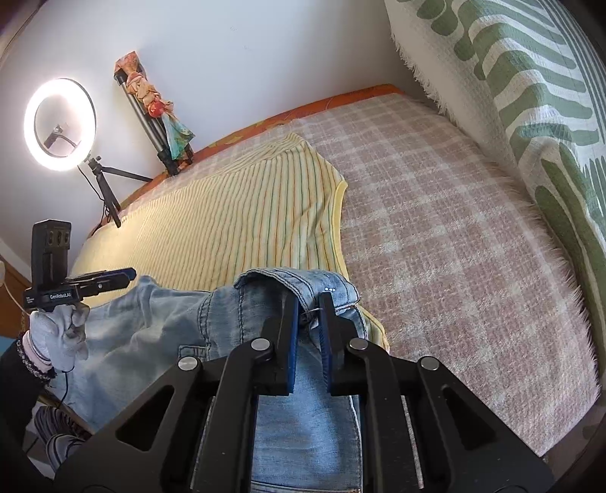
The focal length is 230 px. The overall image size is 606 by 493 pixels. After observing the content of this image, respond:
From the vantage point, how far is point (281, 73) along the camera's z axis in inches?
16.49

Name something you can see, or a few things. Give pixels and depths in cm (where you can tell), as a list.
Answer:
- pink checked blanket [455,247]: 18.1 cm
- ring light [60,122]

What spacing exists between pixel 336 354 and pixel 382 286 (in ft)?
0.412

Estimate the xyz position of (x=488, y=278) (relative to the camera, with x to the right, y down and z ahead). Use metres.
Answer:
(0.157, 0.033, 0.154)

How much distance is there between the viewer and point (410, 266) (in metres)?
0.188

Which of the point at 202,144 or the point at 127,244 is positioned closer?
the point at 127,244

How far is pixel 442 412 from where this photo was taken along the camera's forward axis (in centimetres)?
4.2

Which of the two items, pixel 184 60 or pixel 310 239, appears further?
pixel 184 60

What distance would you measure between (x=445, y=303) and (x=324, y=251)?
0.397ft

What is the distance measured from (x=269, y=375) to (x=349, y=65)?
0.567m

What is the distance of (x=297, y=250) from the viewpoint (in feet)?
0.763

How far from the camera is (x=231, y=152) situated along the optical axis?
0.440 meters

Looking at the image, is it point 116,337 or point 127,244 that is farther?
point 127,244

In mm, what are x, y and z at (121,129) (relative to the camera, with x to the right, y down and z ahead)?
(-490, -292, 428)

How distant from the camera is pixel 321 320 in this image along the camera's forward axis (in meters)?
0.094

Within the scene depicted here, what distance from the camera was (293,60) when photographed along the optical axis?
397mm

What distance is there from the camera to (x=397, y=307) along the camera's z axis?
172 mm

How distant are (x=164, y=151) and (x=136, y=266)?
266mm
